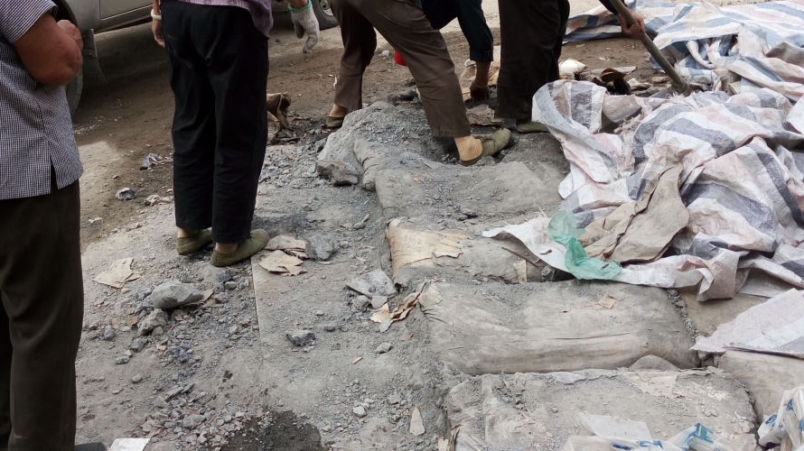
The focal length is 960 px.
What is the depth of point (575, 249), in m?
3.482
